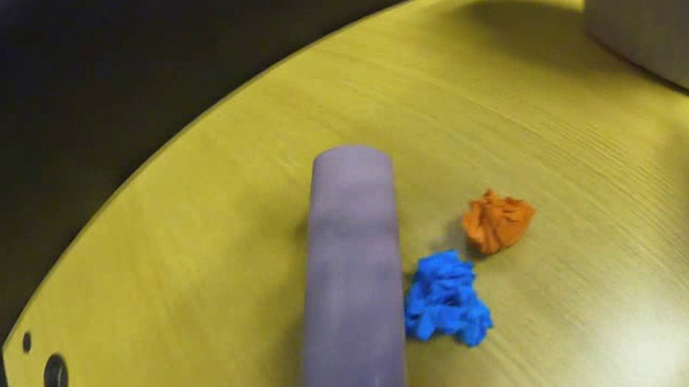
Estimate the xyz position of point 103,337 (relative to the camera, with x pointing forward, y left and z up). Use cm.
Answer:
(18.6, 17.4, -10.2)

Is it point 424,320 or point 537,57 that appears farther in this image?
point 537,57

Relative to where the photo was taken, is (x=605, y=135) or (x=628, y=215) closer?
(x=628, y=215)

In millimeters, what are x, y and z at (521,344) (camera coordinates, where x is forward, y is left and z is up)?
(124, -78, -71)

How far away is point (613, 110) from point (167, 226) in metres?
0.321

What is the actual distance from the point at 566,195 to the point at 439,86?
0.398 ft

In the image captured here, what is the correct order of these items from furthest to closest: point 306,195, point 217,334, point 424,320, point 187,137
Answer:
point 187,137 > point 306,195 > point 217,334 > point 424,320

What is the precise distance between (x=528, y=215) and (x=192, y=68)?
0.260 m

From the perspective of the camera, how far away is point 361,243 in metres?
0.116

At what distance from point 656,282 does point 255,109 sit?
0.295 m

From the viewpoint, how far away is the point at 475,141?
0.634 ft

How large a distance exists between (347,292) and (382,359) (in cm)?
2.6

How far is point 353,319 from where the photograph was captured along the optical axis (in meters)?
0.100

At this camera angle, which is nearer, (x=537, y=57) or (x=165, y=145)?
(x=537, y=57)

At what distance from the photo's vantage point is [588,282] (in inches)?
5.12

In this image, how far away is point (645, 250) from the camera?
0.128m

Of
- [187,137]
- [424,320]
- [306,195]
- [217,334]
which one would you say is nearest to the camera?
[424,320]

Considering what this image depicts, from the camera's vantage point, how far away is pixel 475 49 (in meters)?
0.249

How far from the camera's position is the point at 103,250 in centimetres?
23.5

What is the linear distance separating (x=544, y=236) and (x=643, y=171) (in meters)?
0.088

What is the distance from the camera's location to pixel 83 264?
0.236 meters

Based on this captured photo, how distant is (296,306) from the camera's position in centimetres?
16.4

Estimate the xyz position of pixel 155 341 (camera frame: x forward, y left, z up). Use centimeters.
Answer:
(17.3, 11.7, -9.4)
